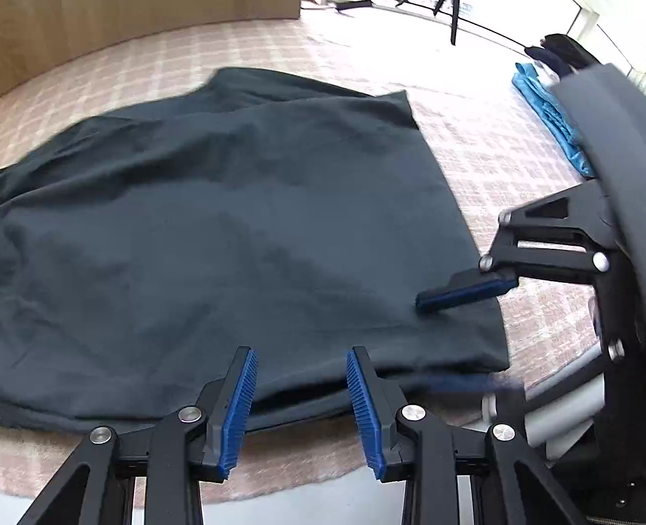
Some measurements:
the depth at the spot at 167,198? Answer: That's 19.7 cm.
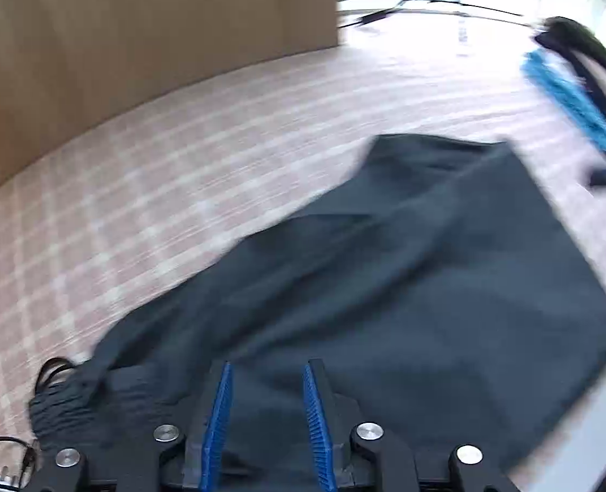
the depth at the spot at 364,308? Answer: That's 22.9 cm.
